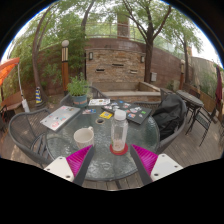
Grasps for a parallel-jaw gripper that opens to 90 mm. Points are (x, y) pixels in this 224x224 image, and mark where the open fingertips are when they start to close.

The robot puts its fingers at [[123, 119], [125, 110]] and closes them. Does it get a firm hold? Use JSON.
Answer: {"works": false, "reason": "finger_hits_object"}

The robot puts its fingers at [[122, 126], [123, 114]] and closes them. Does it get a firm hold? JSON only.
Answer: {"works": true}

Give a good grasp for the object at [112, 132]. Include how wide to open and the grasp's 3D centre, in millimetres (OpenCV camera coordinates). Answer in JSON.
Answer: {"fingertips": [[111, 118], [128, 122]], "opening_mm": 64, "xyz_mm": [26, 32, 310]}

